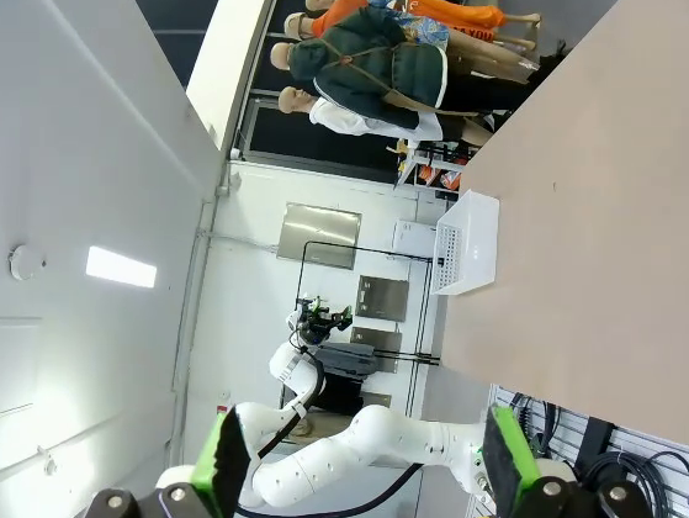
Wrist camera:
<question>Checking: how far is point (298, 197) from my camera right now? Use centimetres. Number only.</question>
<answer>433.2</answer>
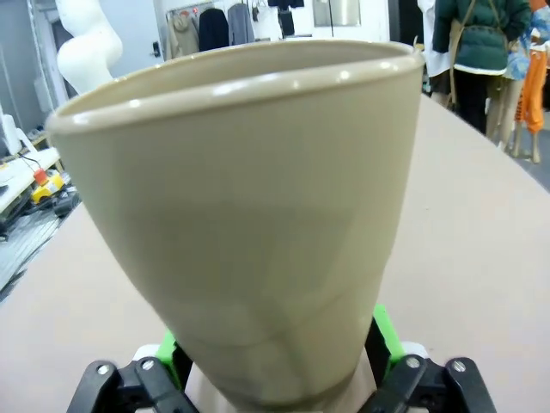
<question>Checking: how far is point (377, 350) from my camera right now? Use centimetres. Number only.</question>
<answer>10.8</answer>
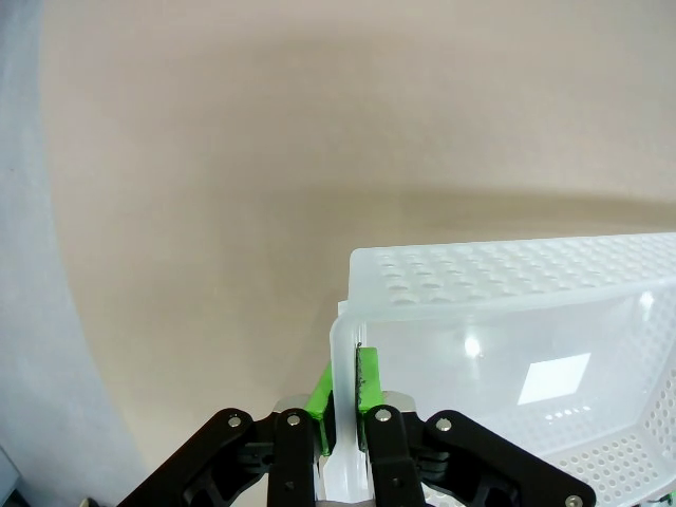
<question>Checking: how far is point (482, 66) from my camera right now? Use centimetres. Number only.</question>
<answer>16.2</answer>
